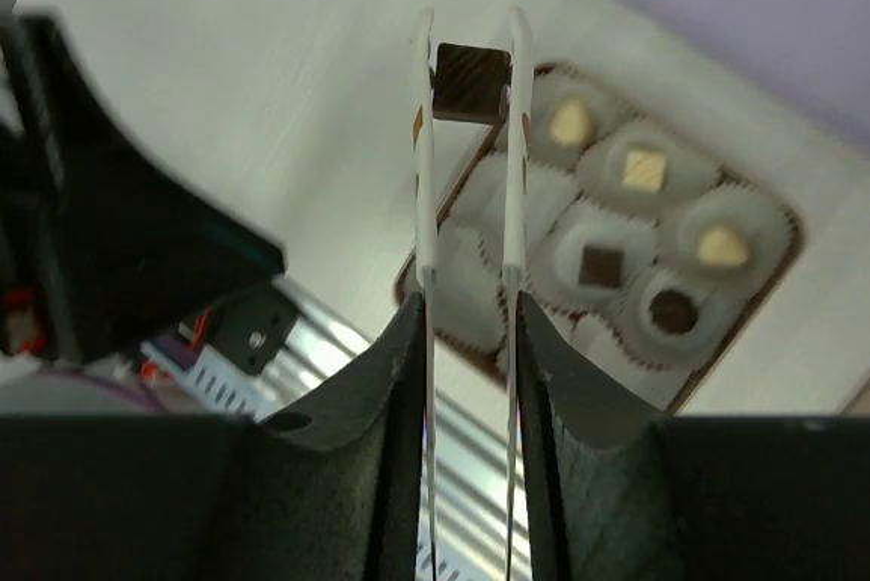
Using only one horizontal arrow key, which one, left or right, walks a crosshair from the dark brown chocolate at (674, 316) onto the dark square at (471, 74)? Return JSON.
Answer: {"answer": "left"}
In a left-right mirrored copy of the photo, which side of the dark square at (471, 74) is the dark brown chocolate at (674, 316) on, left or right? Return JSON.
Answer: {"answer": "left"}
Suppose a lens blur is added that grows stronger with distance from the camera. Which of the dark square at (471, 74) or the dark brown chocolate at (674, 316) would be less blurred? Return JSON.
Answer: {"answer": "the dark square"}
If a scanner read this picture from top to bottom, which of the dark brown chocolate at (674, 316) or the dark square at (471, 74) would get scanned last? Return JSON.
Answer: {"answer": "the dark brown chocolate"}
